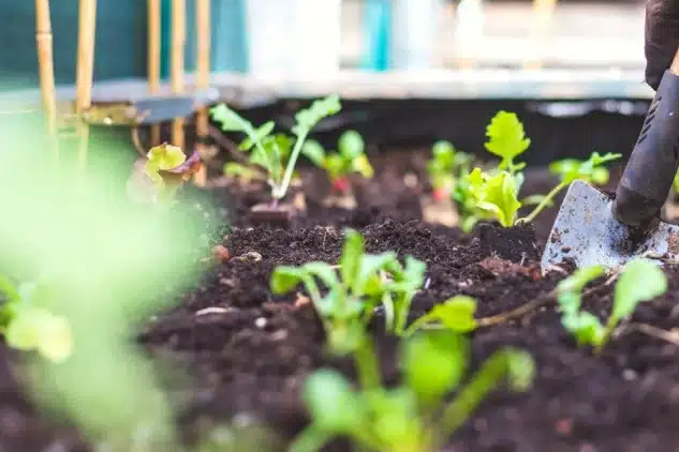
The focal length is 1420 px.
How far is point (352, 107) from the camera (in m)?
1.39
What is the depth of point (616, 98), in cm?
135.6
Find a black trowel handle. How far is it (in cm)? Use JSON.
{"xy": [665, 129], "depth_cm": 92.6}
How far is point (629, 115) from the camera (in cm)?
136.1
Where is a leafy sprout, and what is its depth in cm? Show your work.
Pixel: (369, 292)
Edges: (272, 277), (472, 313)
Size in pixels = √((472 − 272)² + (313 − 277)²) = 203 px
Real size ≈ 11.2 cm
Depth = focal length × real size / size in pixels = 1420 × 11.2 / 203 = 78.3 cm
